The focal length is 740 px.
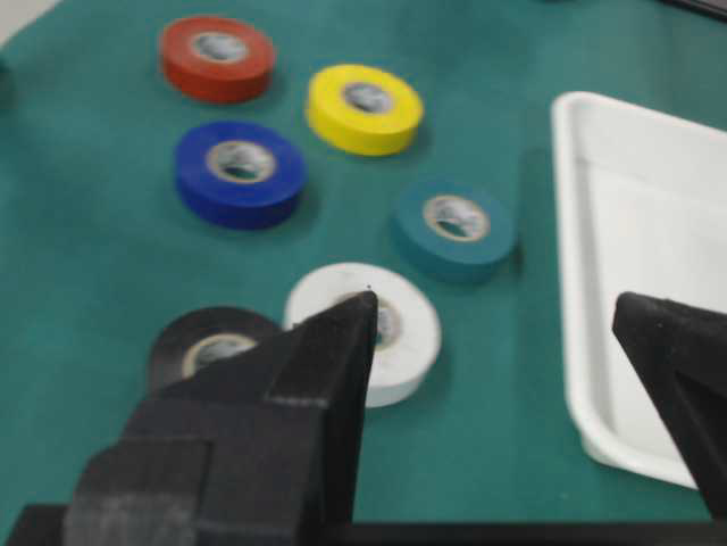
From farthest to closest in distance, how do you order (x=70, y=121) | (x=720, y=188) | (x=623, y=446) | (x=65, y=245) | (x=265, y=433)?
(x=720, y=188), (x=70, y=121), (x=65, y=245), (x=623, y=446), (x=265, y=433)

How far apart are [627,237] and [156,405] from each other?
442 millimetres

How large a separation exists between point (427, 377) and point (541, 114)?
278 millimetres

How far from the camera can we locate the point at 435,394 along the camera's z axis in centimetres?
37.2

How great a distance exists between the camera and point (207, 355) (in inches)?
13.56

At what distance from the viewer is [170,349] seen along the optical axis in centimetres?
33.3

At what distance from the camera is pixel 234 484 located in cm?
7.8

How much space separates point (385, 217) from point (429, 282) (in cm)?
5.4

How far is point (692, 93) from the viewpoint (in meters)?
0.655

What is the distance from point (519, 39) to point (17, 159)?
43.1 cm

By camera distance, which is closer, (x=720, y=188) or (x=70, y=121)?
(x=70, y=121)

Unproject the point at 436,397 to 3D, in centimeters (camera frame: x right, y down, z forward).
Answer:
(3.9, 5.7, 37.1)

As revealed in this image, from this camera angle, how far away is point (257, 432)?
8.6cm

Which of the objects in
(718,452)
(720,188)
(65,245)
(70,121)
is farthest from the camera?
(720,188)

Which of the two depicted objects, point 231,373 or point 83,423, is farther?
point 83,423

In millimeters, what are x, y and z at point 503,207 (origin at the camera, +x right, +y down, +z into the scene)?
(88, -46, 447)

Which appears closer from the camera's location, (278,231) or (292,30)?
(278,231)

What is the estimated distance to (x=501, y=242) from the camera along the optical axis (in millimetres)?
425

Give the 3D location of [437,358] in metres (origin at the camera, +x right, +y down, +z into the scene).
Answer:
(0.042, 0.039, 0.387)

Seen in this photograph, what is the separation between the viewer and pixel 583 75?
24.83 inches

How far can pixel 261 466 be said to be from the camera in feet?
0.264

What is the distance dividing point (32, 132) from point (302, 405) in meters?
0.396

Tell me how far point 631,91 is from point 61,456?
0.539 meters
